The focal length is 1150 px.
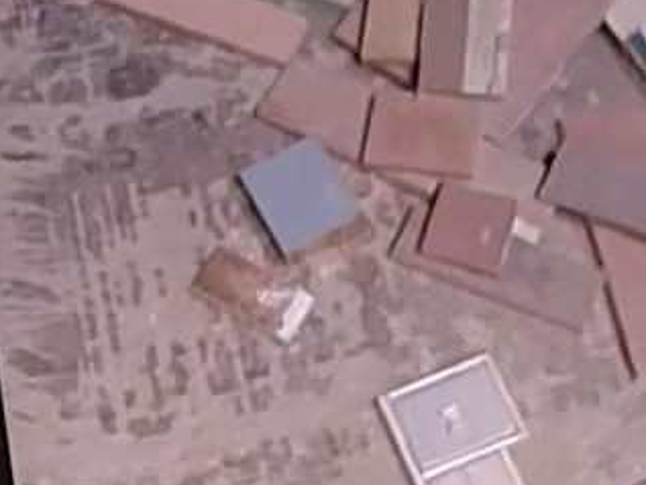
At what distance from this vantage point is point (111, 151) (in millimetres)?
702

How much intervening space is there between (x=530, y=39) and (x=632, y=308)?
0.18 m

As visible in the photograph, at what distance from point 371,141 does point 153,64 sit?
151 mm

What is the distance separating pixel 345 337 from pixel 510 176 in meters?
0.14

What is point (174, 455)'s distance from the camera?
24.64 inches

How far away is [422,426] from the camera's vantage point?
623 millimetres

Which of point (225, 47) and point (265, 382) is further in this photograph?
point (225, 47)

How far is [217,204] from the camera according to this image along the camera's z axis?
68.6cm

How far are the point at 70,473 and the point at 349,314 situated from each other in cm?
17.7

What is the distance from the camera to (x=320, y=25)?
0.74m

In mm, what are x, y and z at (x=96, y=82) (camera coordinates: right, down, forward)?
(-143, -101, 720)

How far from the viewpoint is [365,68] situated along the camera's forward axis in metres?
0.71

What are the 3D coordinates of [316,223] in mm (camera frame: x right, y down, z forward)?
(-4, -11, 668)

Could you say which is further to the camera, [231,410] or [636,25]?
[636,25]

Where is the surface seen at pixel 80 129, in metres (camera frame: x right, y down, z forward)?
(-0.150, -0.070, 0.708)

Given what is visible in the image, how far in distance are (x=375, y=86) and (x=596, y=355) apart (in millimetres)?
209

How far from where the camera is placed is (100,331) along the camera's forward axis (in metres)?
0.65

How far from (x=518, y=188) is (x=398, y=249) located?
3.17 inches

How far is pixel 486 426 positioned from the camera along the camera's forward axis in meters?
0.62

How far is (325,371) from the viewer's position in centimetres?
64.6

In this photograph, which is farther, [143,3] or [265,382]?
[143,3]
